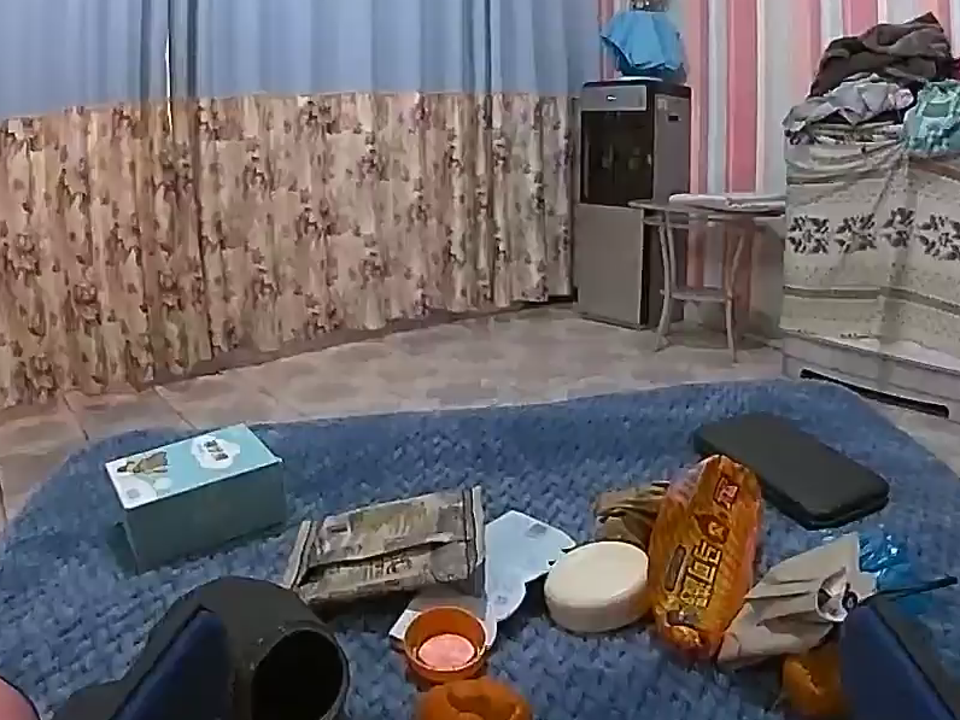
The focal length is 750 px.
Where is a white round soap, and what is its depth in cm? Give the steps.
Location: (596, 585)
Edges: (543, 589), (646, 585)
Apparent size = √((646 - 543)² + (589 - 585)²) = 103 px
True size ≈ 5.5 cm
Depth = focal length × true size / apparent size = 750 × 5.5 / 103 = 40.0 cm
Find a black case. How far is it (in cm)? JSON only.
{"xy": [788, 469], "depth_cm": 51.9}
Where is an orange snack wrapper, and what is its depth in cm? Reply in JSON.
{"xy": [700, 557], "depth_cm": 40.7}
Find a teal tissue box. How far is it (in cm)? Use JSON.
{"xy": [198, 491], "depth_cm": 43.0}
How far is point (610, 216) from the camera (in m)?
3.062
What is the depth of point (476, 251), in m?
3.085
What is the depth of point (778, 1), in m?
2.545
